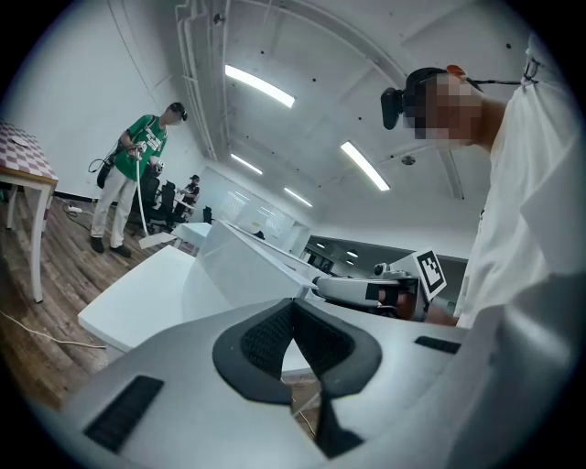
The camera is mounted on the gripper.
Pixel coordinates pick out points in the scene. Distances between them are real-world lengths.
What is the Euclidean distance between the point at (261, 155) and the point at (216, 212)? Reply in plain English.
Just about 2.81 m.
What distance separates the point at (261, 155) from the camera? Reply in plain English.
Its depth is about 4.96 m.
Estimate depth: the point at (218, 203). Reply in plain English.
Estimated at 4.85 m.
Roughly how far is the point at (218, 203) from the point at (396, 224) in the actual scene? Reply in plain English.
Around 5.81 m.
